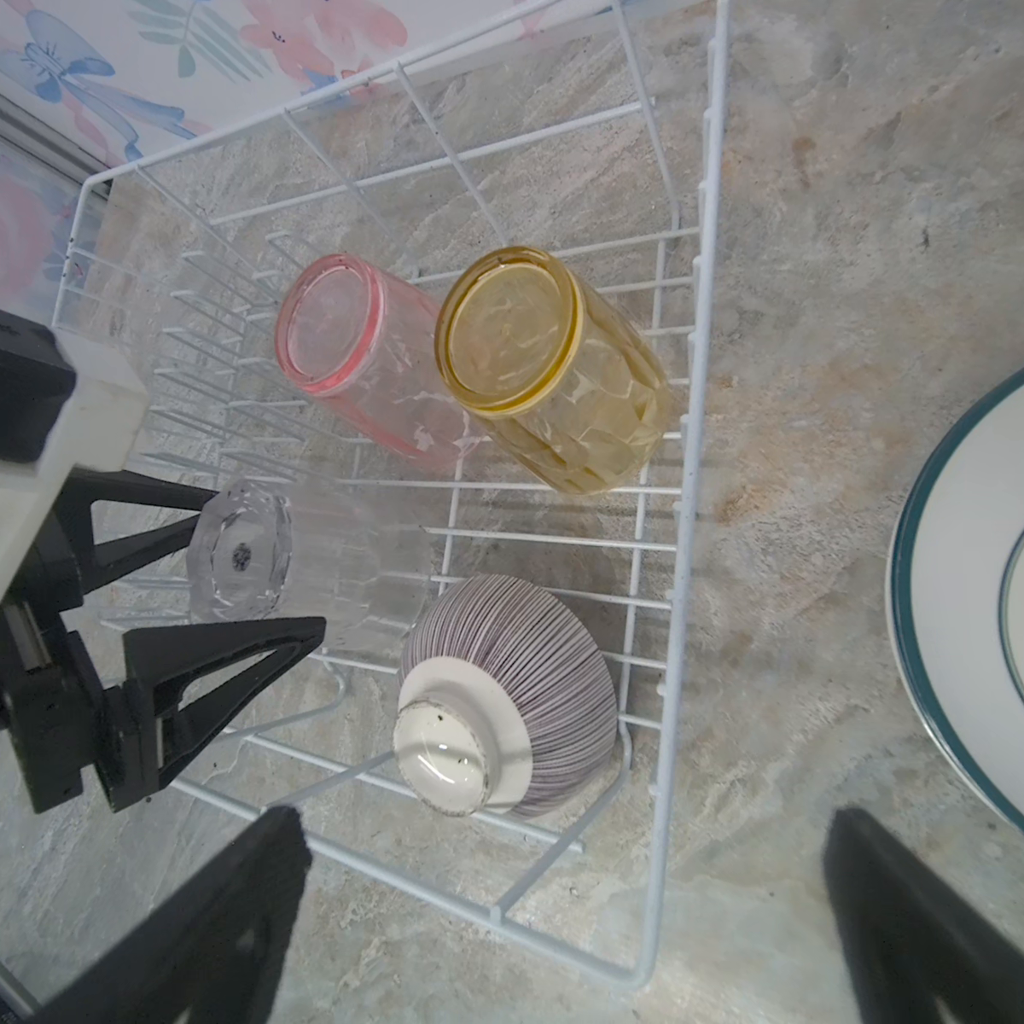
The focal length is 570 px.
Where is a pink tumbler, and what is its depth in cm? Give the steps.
Location: (355, 328)
Opposite edges: (345, 420), (430, 297)
Size in pixels = sqrt((430 - 345)^2 + (420 - 297)^2) = 150 px
Physical size ≈ 6.8 cm
Depth = focal length * physical size / size in pixels = 570 * 6.8 / 150 = 25.8 cm
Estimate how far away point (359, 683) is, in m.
0.365
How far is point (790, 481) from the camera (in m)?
0.272
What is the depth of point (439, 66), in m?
0.455
